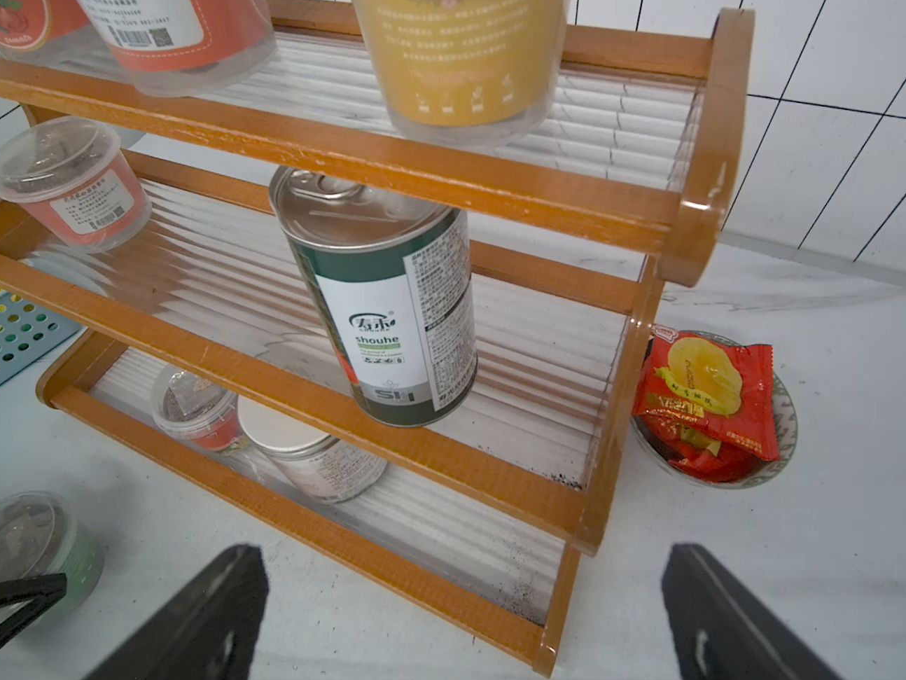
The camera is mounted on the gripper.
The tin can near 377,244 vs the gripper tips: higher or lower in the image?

higher

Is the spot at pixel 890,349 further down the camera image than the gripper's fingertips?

no

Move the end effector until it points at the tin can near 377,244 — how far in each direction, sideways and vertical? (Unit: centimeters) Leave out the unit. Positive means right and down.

-3.2, -3.1

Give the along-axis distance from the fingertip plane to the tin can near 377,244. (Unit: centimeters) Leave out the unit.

9.3

